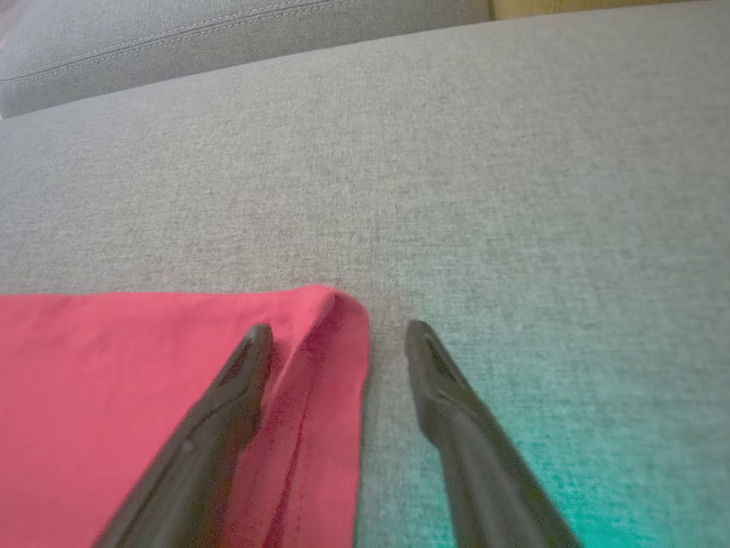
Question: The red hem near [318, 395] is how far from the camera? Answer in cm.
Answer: 9.4 cm

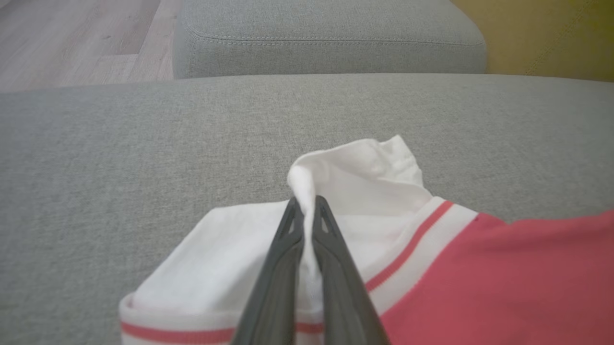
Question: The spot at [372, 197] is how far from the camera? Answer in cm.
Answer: 12.0 cm

